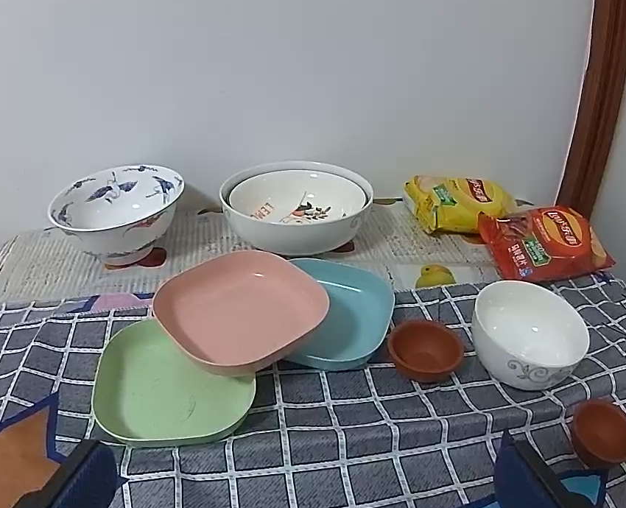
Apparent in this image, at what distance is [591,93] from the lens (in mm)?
664

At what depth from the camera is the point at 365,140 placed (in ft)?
2.23

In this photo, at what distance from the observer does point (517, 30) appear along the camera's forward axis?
2.030 feet

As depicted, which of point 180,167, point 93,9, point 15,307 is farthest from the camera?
point 180,167

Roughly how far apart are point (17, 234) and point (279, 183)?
43.2 cm

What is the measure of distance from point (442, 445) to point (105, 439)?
0.926ft

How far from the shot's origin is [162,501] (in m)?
0.28

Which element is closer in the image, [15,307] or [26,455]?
[26,455]

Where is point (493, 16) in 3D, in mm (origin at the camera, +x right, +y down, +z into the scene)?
(279, -382, 604)

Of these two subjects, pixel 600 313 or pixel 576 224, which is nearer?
pixel 600 313

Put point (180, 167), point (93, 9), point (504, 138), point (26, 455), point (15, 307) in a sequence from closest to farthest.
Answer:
point (26, 455)
point (15, 307)
point (93, 9)
point (180, 167)
point (504, 138)

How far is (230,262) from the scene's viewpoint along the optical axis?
0.46 meters

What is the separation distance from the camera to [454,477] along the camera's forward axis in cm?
31.4

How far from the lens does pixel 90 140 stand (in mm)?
590

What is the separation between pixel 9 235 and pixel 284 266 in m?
0.50

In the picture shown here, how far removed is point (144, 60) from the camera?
0.55 meters

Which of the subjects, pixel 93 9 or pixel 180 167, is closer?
pixel 93 9

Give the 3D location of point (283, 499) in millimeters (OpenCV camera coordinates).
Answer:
(-21, 179, 298)

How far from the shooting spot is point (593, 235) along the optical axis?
0.55 m

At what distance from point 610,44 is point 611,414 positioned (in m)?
0.63

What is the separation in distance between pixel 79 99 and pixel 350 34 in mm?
390

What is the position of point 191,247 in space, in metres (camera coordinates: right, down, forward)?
(-0.161, -0.010, 0.586)

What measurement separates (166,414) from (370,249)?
341 millimetres
